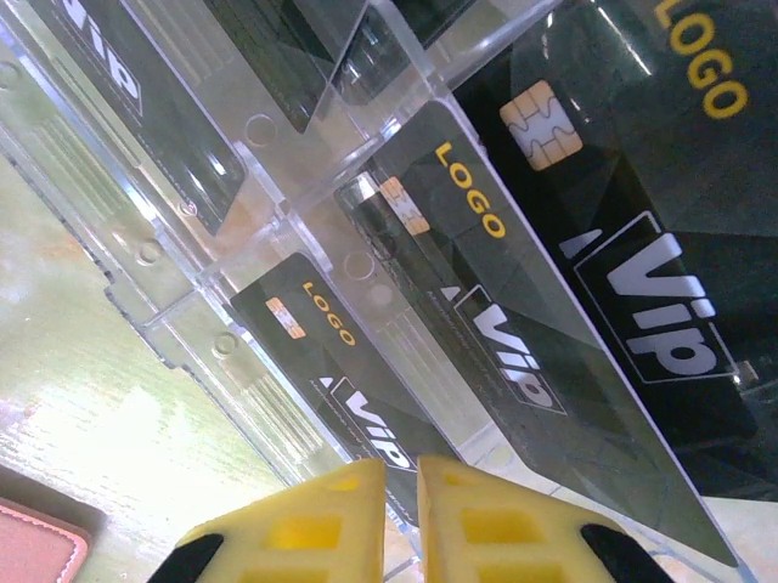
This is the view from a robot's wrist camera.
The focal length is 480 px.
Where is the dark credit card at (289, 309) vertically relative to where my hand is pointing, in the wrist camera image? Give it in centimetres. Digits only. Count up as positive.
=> 2.6
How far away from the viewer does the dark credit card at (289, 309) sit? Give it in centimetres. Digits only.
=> 10.2
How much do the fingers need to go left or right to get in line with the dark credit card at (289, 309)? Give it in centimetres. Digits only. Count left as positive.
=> 2.4
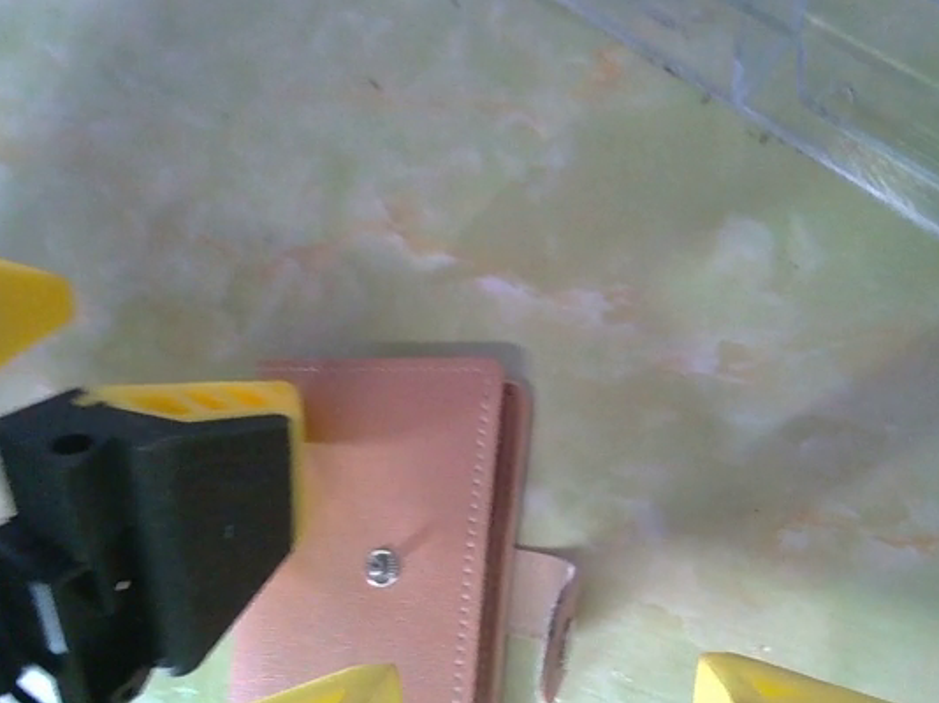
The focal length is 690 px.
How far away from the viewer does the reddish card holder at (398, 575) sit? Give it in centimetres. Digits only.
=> 17.3
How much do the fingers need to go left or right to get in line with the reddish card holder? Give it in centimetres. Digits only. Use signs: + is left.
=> 3.6
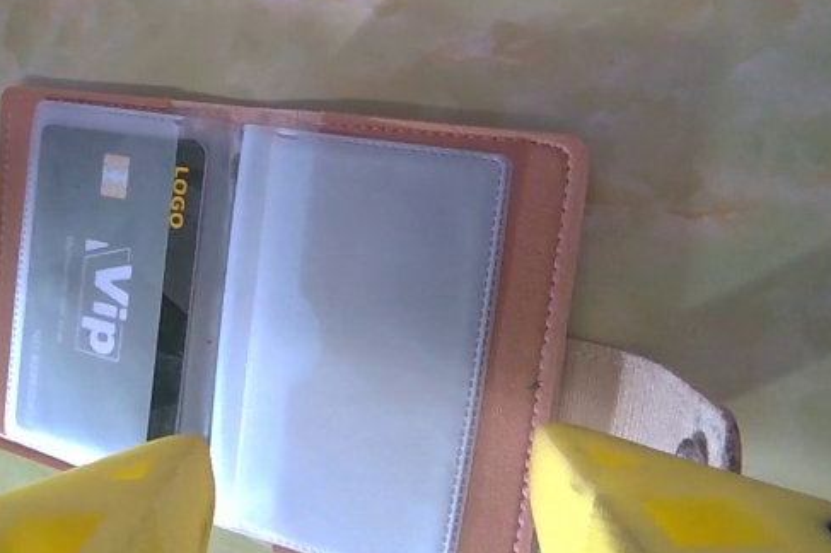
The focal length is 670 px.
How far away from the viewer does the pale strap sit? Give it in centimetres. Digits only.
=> 13.4
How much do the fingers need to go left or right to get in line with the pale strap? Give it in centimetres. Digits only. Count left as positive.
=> -5.1
